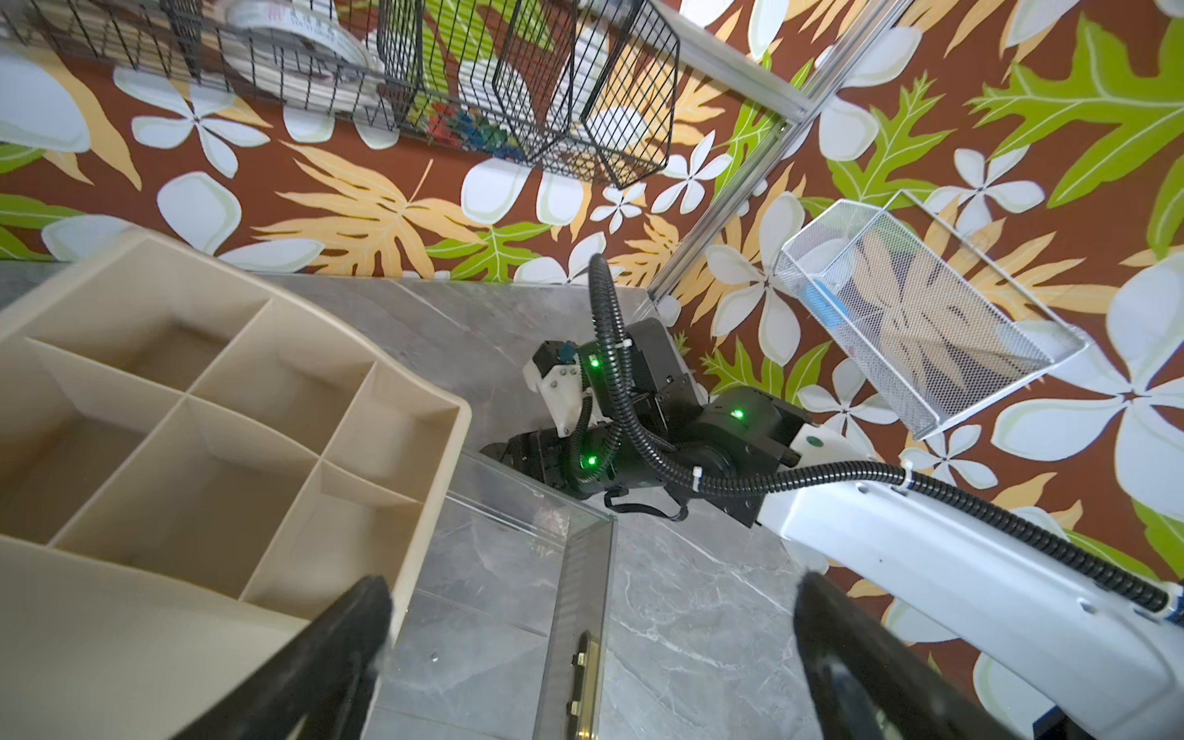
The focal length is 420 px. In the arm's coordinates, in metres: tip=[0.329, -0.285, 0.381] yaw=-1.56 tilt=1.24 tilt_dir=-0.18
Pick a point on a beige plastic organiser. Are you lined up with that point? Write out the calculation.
Beige plastic organiser: pixel (422, 396)
Going straight down, the gripper lands at: (369, 712)
Error right in the image ≈ -0.043 m (measured in the arm's xy plane; from this camera angle, the point appears right of the landing spot)
Error up in the image ≈ 0.113 m
Image right, in the arm's axes = (cos(yaw), sin(yaw)) = (cos(-1.56), sin(-1.56)) = (0.011, -1.000)
Image up, in the arm's axes = (-sin(yaw), cos(yaw)) = (1.000, 0.011)
Move = error right · image right + error up · image up = -0.043 · (0.011, -1.000) + 0.113 · (1.000, 0.011) = (0.113, 0.044) m
Goal = tip + move = (0.329, -0.285) + (0.113, 0.044) = (0.442, -0.241) m
Length of the move = √(0.113² + 0.044²) = 0.121 m
Lined up (within 0.02 m)? 0.121 ≥ 0.02, so no
